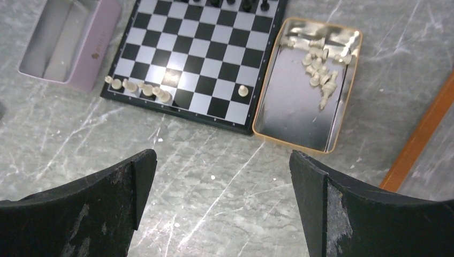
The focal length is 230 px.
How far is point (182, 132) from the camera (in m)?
0.398
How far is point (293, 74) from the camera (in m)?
0.387
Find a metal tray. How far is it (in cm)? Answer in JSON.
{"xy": [292, 123], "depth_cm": 37.2}
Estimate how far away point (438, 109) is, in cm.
32.5
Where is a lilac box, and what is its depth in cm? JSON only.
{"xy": [76, 23], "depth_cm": 47.2}
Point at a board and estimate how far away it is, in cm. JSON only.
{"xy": [196, 46], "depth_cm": 40.5}
